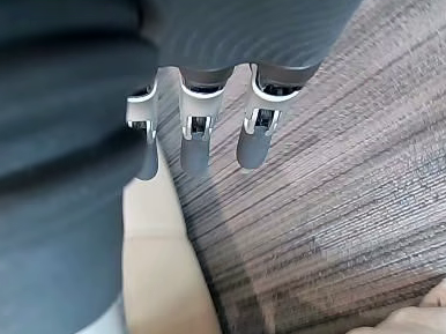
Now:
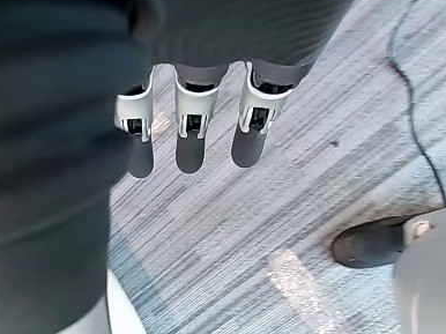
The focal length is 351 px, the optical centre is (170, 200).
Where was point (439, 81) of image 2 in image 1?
out of view
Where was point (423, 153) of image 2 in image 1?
out of view
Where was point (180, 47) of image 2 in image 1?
on the gripper
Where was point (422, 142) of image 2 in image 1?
out of view
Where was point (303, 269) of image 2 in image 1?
out of view
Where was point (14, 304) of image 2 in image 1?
on the gripper
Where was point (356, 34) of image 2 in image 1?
out of view
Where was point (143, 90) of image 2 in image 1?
on the gripper
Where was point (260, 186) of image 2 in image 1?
out of view
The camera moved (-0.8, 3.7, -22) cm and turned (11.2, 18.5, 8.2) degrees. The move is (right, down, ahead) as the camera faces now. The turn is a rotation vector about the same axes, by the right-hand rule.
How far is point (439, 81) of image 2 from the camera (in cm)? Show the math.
In image 1: out of view, so can't triangulate
Depth ≈ 50.3 cm
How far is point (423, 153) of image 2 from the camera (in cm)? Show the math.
In image 1: out of view, so can't triangulate
Depth ≈ 51.2 cm
